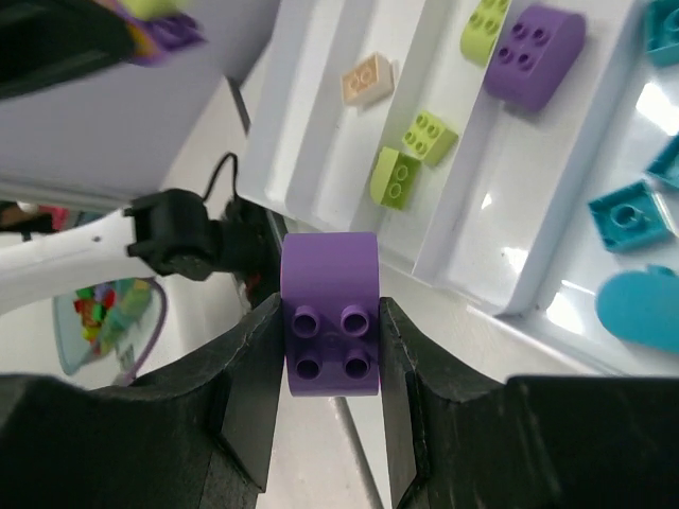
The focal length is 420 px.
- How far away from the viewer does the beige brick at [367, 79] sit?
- Looks like 15.5 inches.
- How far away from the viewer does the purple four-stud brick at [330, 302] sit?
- Looks like 5.4 inches.
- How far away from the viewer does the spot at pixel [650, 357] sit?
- Looks like 9.3 inches.
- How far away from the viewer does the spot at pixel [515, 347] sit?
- Looks like 11.6 inches.
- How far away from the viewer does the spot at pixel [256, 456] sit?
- Looks like 3.8 inches.
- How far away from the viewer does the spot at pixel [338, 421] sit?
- Looks like 16.0 inches.
